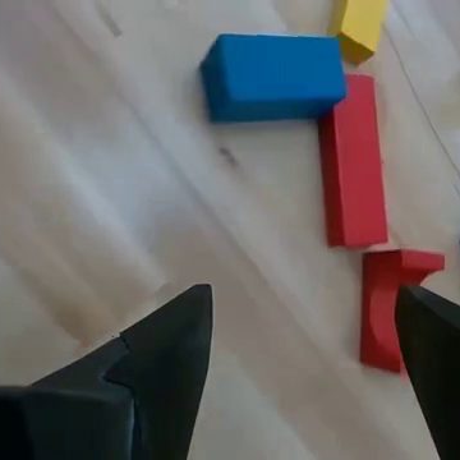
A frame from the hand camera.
<question>Suppose the blue block at (x=272, y=74) stays put and the red block at (x=349, y=132) gets nudged away from it. Seen from the camera, does the red block at (x=349, y=132) slide right or left?</question>
<answer>right</answer>
<question>If some code reports x(the blue block at (x=272, y=74)) > x(the red block at (x=349, y=132)) for this photo, which way across the image, right or left, does its x-axis run?</question>
<answer>left</answer>
